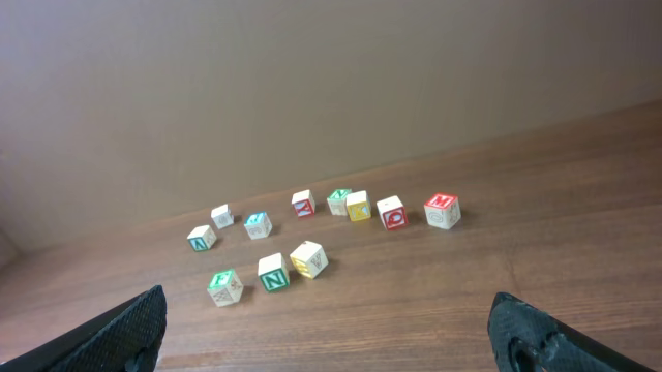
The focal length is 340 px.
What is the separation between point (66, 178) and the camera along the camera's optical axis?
0.744 meters

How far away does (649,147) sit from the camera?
421 mm

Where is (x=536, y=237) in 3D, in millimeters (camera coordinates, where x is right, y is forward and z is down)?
(219, 349, 55)

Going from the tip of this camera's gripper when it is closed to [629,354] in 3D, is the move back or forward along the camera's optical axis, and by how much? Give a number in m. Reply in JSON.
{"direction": "forward", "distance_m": 0.134}

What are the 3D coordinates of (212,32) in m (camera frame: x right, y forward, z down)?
(-0.193, 0.559, -0.255)

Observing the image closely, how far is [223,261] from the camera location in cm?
50.7

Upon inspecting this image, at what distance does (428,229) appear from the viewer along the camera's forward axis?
0.418 meters

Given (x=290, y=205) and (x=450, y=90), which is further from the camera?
(x=290, y=205)

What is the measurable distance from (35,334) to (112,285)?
111 mm

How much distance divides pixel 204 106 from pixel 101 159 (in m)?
0.280

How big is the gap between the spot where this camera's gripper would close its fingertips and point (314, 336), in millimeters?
260

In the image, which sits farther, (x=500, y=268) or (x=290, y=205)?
(x=290, y=205)

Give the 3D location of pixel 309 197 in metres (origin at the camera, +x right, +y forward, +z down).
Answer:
(-0.029, 0.543, 0.021)

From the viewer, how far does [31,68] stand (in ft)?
2.069

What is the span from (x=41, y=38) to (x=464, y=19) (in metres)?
0.730

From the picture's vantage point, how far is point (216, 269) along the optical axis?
49.6 cm

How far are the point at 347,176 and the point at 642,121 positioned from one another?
45.4 centimetres

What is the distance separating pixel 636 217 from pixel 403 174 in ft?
0.995

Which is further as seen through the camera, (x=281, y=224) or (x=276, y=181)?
(x=276, y=181)

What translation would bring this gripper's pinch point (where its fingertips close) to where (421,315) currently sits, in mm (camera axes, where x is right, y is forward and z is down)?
(87, 215, 87)

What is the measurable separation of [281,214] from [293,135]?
149 millimetres

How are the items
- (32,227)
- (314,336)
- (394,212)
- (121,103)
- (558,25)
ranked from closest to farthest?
(314,336) < (394,212) < (558,25) < (121,103) < (32,227)

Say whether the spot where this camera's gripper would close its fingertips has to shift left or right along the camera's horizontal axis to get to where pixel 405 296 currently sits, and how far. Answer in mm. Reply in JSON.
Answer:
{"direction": "right", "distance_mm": 79}

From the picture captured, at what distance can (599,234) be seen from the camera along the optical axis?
327 millimetres

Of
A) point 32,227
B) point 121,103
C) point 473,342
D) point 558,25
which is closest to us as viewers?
point 473,342

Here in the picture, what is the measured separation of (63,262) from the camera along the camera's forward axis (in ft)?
2.369

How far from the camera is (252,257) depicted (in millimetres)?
493
